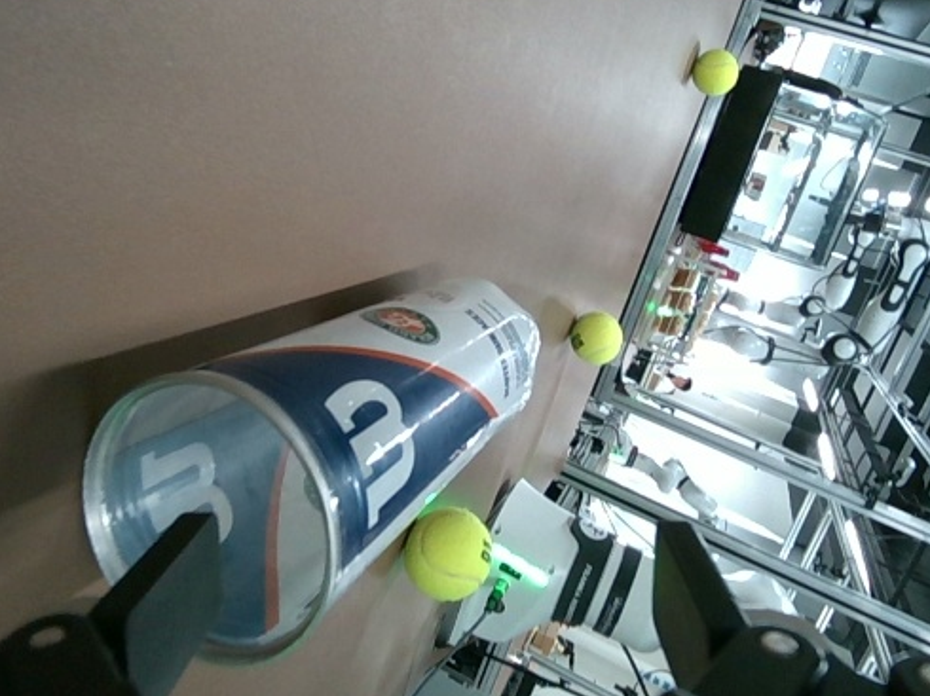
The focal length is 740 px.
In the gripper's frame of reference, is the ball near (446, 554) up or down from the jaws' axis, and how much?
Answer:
down 166 millimetres
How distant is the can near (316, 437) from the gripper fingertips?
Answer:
47 millimetres
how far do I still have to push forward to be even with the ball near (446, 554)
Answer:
353 millimetres
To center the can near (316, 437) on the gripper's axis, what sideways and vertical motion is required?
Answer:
left 33 millimetres, up 20 millimetres
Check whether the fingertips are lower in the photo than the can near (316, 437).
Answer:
yes
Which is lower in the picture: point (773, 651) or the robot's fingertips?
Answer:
point (773, 651)
